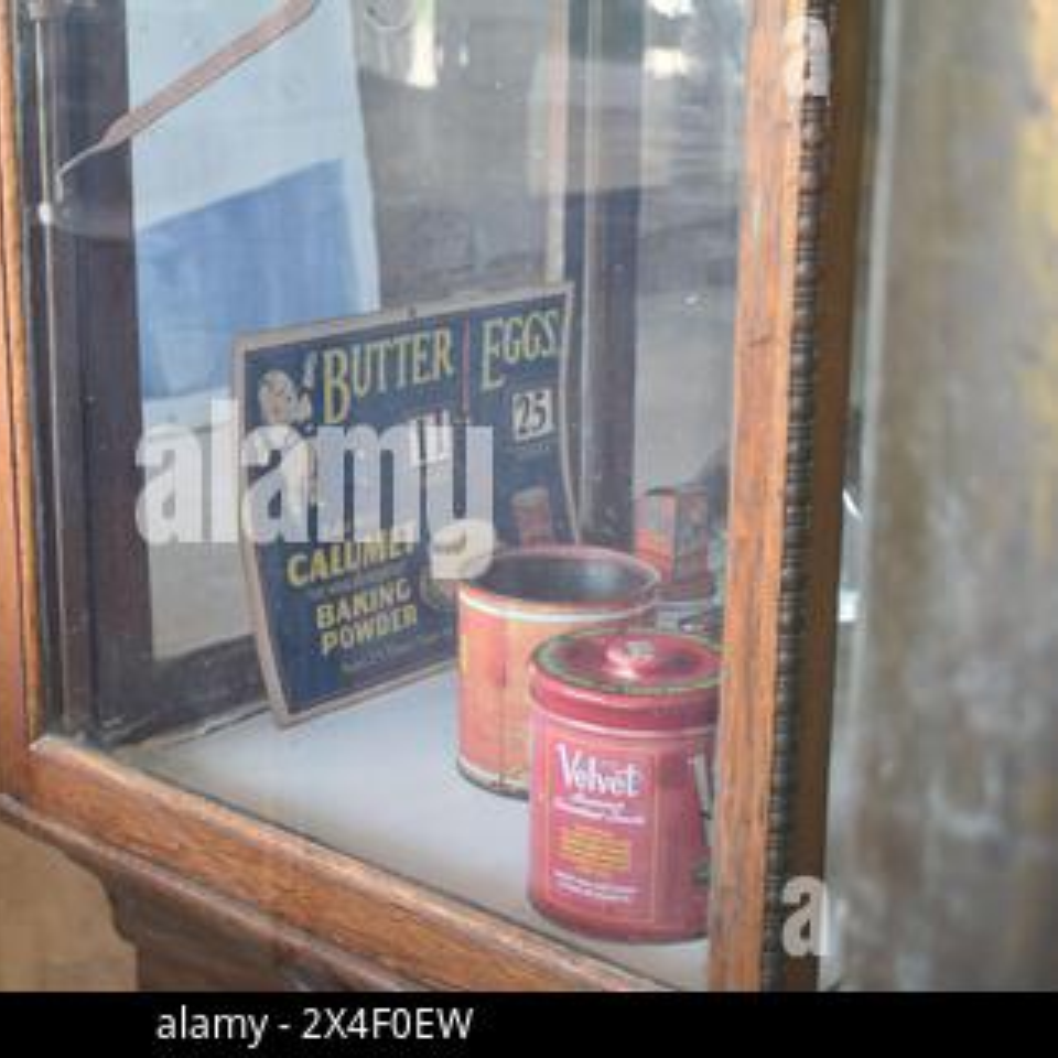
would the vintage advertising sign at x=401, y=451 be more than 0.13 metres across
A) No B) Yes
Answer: B) Yes
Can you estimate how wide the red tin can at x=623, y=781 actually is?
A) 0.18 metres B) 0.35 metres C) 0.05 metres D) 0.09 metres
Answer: D) 0.09 metres
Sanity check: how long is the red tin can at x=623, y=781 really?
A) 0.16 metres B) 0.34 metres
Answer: A) 0.16 metres
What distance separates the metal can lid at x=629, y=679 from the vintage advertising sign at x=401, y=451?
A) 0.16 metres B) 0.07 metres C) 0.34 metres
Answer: C) 0.34 metres
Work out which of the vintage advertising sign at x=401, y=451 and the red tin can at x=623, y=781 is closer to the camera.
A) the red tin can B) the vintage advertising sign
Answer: A) the red tin can
